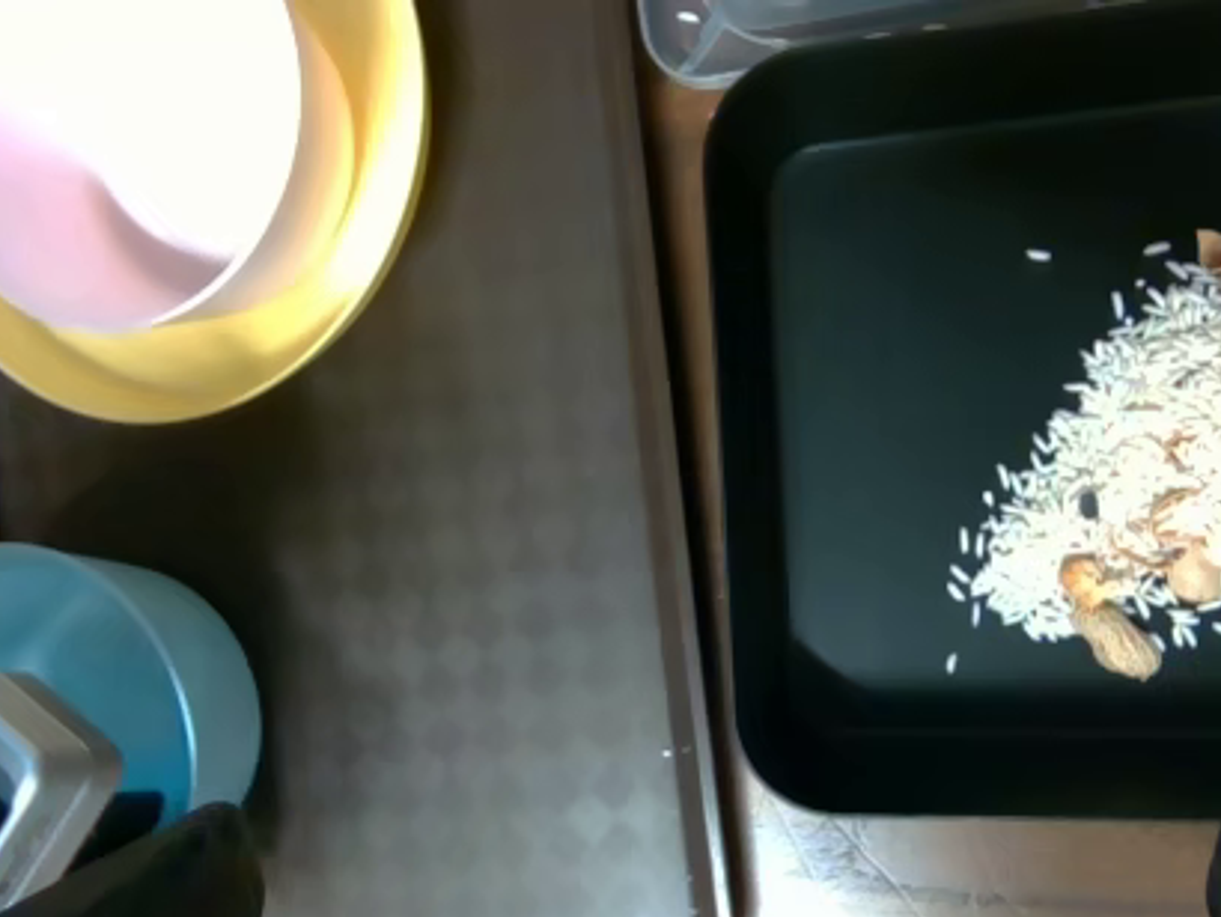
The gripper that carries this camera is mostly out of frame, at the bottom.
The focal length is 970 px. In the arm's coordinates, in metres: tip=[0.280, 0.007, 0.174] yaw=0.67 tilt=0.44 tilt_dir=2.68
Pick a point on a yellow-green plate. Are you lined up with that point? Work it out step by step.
Yellow-green plate: pixel (150, 376)
Spot straight below the gripper: (846, 635)
Error right in the image ~ -0.221 m
Error up in the image ~ 0.077 m
Image right, in the arm's axes = (cos(yaw), sin(yaw)) = (cos(0.67), sin(0.67)) = (0.784, 0.621)
Image up, in the arm's axes = (-sin(yaw), cos(yaw)) = (-0.621, 0.784)
Move = error right * image right + error up * image up = -0.221 * (0.784, 0.621) + 0.077 * (-0.621, 0.784) = (-0.221, -0.077) m
New position = tip + move = (0.280, 0.007) + (-0.221, -0.077) = (0.059, -0.070) m
Length of the move = sqrt((-0.221)**2 + (-0.077)**2) = 0.234 m
Lined up (within 0.02 m)? 0.234 >= 0.02, so no
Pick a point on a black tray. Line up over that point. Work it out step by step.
Black tray: pixel (1103, 132)
Spot straight below the gripper: (846, 635)
Error right in the image ~ 0.067 m
Error up in the image ~ 0.134 m
Image right, in the arm's axes = (cos(yaw), sin(yaw)) = (cos(0.67), sin(0.67)) = (0.784, 0.621)
Image up, in the arm's axes = (-sin(yaw), cos(yaw)) = (-0.621, 0.784)
Move = error right * image right + error up * image up = 0.067 * (0.784, 0.621) + 0.134 * (-0.621, 0.784) = (-0.031, 0.147) m
New position = tip + move = (0.280, 0.007) + (-0.031, 0.147) = (0.249, 0.154) m
Length of the move = sqrt((-0.031)**2 + 0.147**2) = 0.150 m
Lined up before moving (within 0.02 m)? 0.150 >= 0.02, so no
